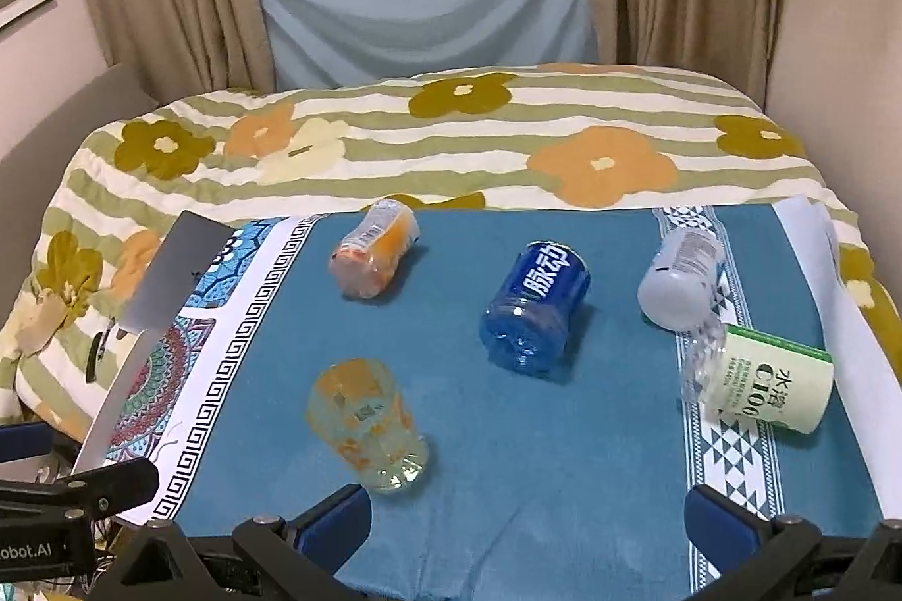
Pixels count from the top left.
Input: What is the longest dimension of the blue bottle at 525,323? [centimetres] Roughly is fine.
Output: In real life, the blue bottle at 525,323 is about 11 cm long.
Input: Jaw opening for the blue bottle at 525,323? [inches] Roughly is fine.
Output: The true width of the blue bottle at 525,323 is 2 in.
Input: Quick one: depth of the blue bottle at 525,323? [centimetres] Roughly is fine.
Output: The camera is separated from the blue bottle at 525,323 by 34 cm.
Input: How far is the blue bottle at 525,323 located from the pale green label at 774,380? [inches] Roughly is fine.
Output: A string stretched from the blue bottle at 525,323 to the pale green label at 774,380 would measure 7 in.
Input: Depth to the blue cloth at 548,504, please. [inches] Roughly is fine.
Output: The blue cloth at 548,504 sits 13 in from the camera.
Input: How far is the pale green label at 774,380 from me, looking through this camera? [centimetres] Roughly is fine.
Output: The pale green label at 774,380 appears at a camera distance of 30 cm.
